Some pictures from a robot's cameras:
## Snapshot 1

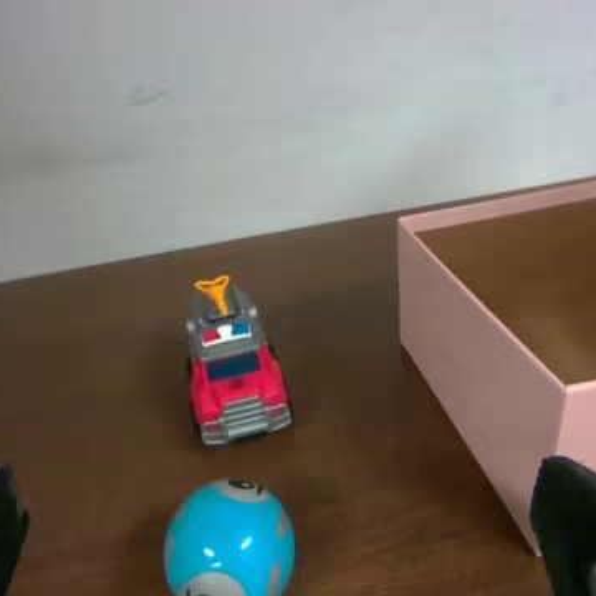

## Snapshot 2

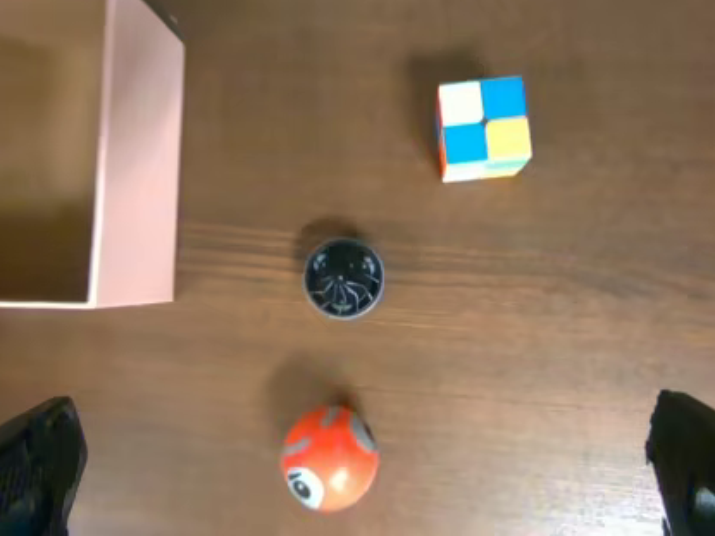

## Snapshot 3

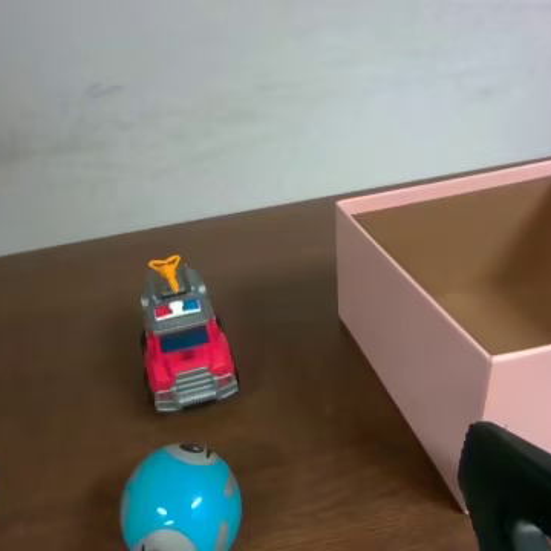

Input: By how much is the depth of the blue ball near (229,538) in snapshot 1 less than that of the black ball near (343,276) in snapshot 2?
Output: 13.4 centimetres.
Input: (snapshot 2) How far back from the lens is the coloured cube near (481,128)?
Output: 33.2 centimetres.
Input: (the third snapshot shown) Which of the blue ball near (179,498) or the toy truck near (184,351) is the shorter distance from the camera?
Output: The blue ball.
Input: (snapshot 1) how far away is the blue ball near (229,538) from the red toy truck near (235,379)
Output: 12.1 centimetres.
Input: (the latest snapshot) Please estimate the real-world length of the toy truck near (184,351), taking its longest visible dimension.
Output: 10.9 centimetres.
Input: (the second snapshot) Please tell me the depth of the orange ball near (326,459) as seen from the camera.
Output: 31.6 centimetres.
